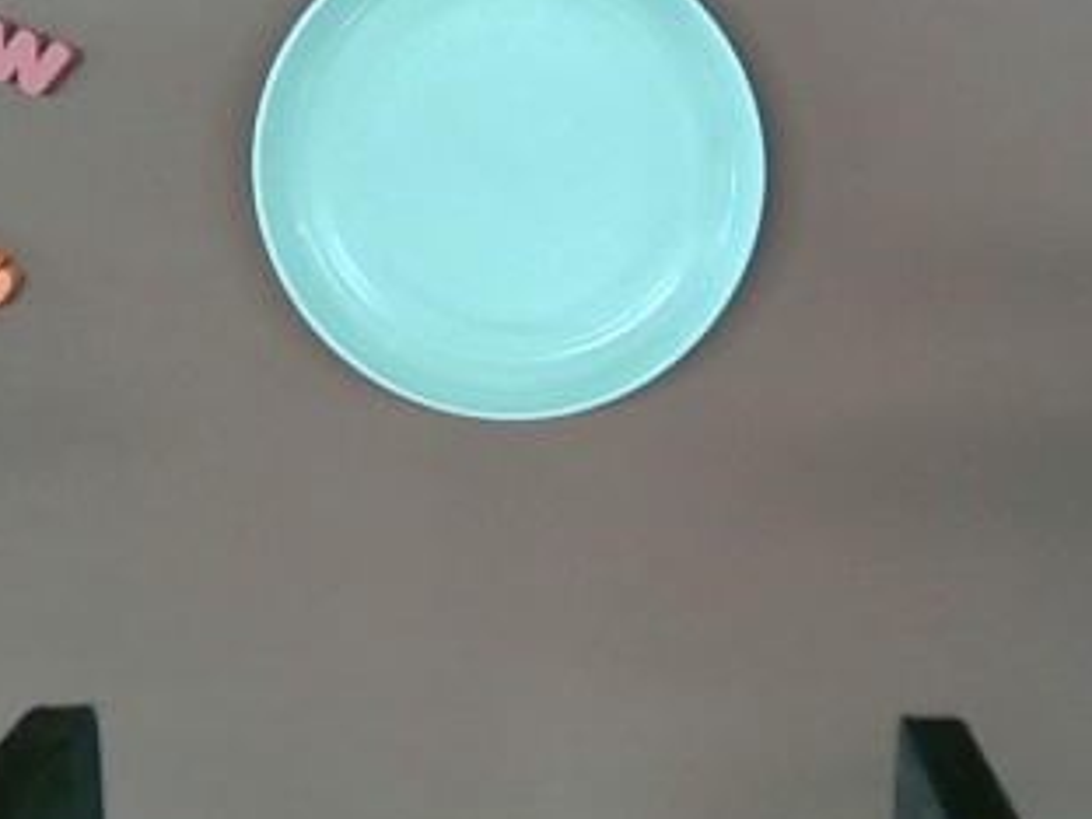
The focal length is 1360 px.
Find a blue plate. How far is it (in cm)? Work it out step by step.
Location: (509, 127)
Edges: (253, 169), (764, 169)
Span in the image = 764 - 253 = 511 px
Real span ~ 19.9 cm
Distance from the camera = focal length * real span / span in the image = 1360 * 19.9 / 511 = 53.0 cm
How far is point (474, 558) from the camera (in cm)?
59.2
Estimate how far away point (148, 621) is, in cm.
60.3
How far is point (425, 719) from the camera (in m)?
0.612
